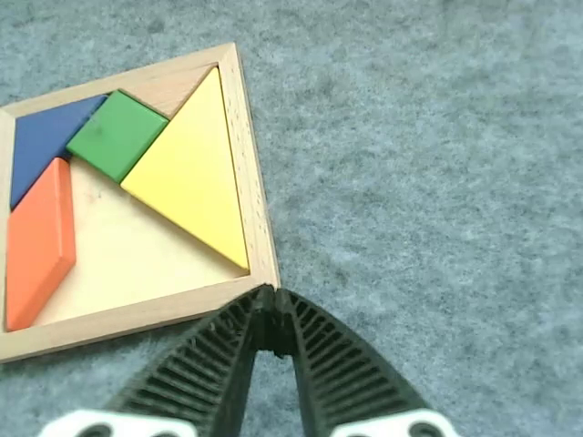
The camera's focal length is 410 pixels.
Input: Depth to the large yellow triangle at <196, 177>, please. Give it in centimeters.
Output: The large yellow triangle at <196, 177> is at a depth of 17 cm.
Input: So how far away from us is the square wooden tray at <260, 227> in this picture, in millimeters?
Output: Relative to the camera, the square wooden tray at <260, 227> sits at a depth of 157 mm.
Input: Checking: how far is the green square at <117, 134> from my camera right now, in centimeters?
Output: The distance between the lens and the green square at <117, 134> is 18 cm.
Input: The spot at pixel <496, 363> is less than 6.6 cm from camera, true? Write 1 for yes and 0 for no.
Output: 0
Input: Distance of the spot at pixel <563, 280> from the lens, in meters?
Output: The spot at pixel <563, 280> sits 0.14 m from the camera.
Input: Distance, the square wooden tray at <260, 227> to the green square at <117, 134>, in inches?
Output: The square wooden tray at <260, 227> and the green square at <117, 134> sit about 3 in from each other.
